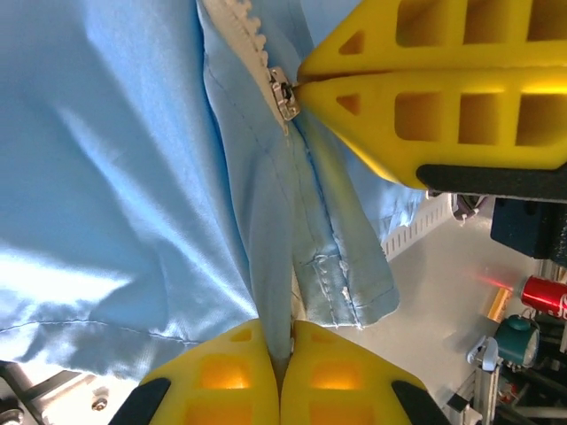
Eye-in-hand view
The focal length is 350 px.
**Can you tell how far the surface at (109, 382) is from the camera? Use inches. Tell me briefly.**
Seen from the camera, the surface at (109, 382) lies at a depth of 9.4 inches.

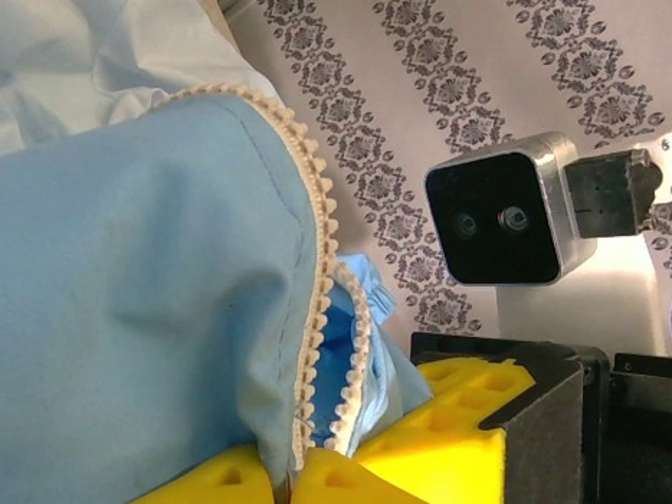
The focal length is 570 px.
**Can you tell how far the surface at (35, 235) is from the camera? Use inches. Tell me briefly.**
Seen from the camera, the surface at (35, 235) lies at a depth of 3.0 inches.

